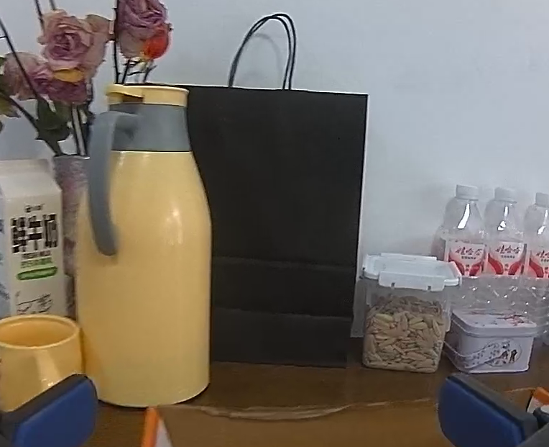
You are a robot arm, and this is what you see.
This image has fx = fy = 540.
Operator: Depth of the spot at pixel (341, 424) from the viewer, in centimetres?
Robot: about 39.2 centimetres
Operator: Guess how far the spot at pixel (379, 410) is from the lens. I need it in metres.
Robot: about 0.395 metres
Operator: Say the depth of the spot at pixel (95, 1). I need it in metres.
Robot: about 0.691 metres
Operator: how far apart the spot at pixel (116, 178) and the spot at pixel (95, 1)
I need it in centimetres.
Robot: about 36.5 centimetres
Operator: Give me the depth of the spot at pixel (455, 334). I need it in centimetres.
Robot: about 65.4 centimetres
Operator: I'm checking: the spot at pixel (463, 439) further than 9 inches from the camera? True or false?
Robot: false
